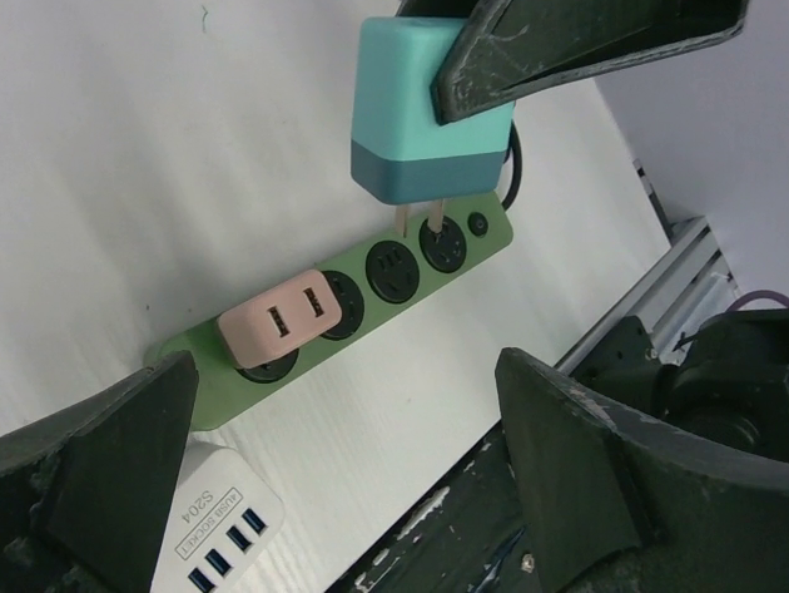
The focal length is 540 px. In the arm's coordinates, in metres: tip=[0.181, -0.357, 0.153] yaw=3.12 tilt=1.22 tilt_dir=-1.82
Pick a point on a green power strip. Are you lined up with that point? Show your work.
Green power strip: pixel (232, 391)
Where the gripper would land, going straight down: (217, 394)
Offset right in the picture: about 0.006 m
Offset up in the picture: about 0.002 m
Picture right, in the arm's axes = (cos(yaw), sin(yaw)) = (cos(3.12), sin(3.12)) = (-1.000, 0.022)
Picture up, in the arm's axes = (-sin(yaw), cos(yaw)) = (-0.022, -1.000)
Move = offset right * picture right + offset up * picture up = 0.006 * (-1.000, 0.022) + 0.002 * (-0.022, -1.000) = (-0.006, -0.002) m
New position = tip + move = (0.181, -0.357) + (-0.006, -0.002) = (0.175, -0.359) m
Distance to move = sqrt((-0.006)^2 + (-0.002)^2) = 0.006 m
Lined up (within 0.02 m)? 0.006 < 0.02, so yes
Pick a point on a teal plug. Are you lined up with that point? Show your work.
Teal plug: pixel (423, 161)
Where the gripper would land, going straight down: (217, 394)
Offset right in the picture: about 0.007 m
Offset up in the picture: about 0.050 m
Picture right, in the arm's axes = (cos(yaw), sin(yaw)) = (cos(3.12), sin(3.12)) = (-1.000, 0.022)
Picture up, in the arm's axes = (-sin(yaw), cos(yaw)) = (-0.022, -1.000)
Move = offset right * picture right + offset up * picture up = 0.007 * (-1.000, 0.022) + 0.050 * (-0.022, -1.000) = (-0.008, -0.050) m
New position = tip + move = (0.181, -0.357) + (-0.008, -0.050) = (0.173, -0.407) m
Distance to move = sqrt((-0.008)^2 + (-0.050)^2) = 0.051 m
Lined up (within 0.02 m)? 0.051 >= 0.02, so no
